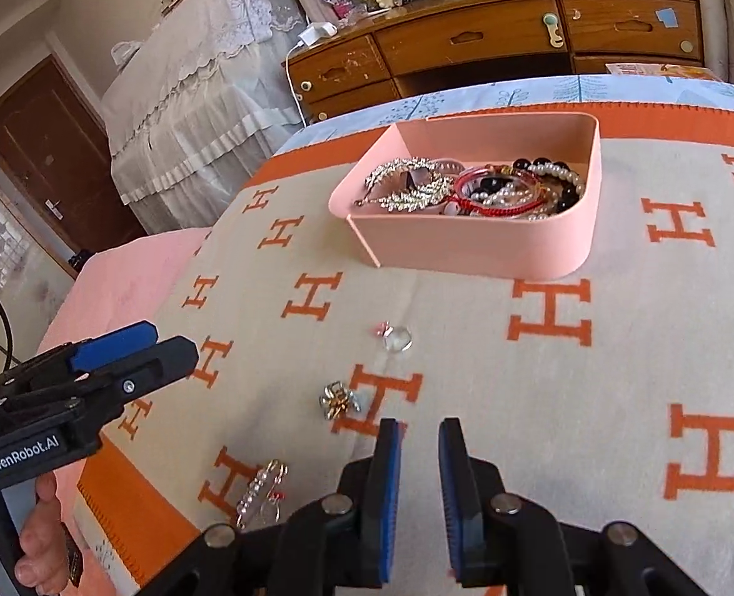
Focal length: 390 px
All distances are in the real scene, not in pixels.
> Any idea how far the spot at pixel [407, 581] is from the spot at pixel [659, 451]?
about 126 millimeters
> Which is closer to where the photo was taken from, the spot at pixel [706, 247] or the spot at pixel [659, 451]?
the spot at pixel [659, 451]
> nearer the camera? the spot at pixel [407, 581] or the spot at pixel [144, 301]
the spot at pixel [407, 581]
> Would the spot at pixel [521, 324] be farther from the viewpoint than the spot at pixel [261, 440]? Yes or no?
no
